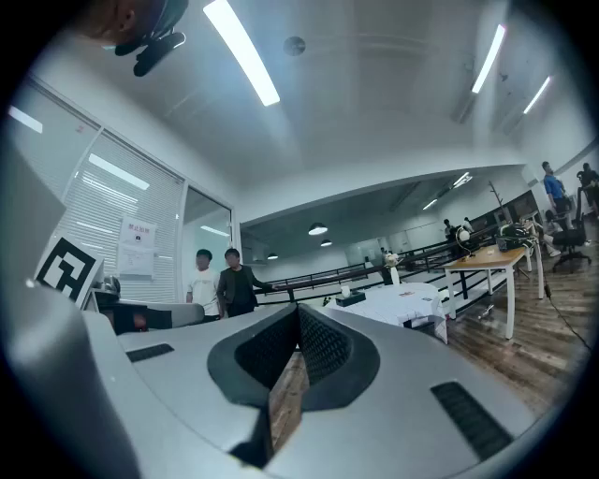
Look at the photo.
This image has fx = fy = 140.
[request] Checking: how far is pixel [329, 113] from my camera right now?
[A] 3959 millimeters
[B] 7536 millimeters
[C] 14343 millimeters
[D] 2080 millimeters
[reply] [D] 2080 millimeters
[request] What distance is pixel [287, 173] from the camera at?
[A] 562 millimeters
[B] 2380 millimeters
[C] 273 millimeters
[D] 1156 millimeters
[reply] [B] 2380 millimeters
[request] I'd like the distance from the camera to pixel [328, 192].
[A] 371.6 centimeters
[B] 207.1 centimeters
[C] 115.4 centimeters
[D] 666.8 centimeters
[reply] [B] 207.1 centimeters
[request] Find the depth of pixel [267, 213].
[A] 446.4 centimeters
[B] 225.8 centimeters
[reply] [B] 225.8 centimeters
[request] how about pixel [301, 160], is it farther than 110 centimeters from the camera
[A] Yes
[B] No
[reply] [A] Yes
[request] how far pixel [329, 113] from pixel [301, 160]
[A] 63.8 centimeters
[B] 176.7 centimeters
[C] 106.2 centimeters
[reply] [C] 106.2 centimeters
